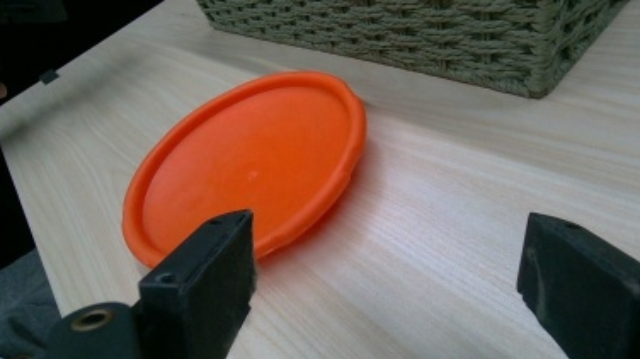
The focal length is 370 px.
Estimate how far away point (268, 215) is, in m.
0.201
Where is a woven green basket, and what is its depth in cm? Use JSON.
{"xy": [504, 46], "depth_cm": 18.6}
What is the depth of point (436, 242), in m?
0.162
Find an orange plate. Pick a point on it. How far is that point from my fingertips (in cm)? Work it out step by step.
Where the fingertips would meet: at (379, 225), depth ~ 11.2 cm
Orange plate: at (259, 153), depth ~ 23.6 cm
Forward = object depth - fingertip depth = 23.6 - 11.2 = 12.4 cm
Right of the fingertips ~ -6.6 cm
Down from the fingertips ~ -3.8 cm
Distance = sqrt(forward**2 + right**2 + down**2) = sqrt(12.4**2 + (-6.6)**2 + (-3.8)**2) = 14.6 cm
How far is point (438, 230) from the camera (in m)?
0.166
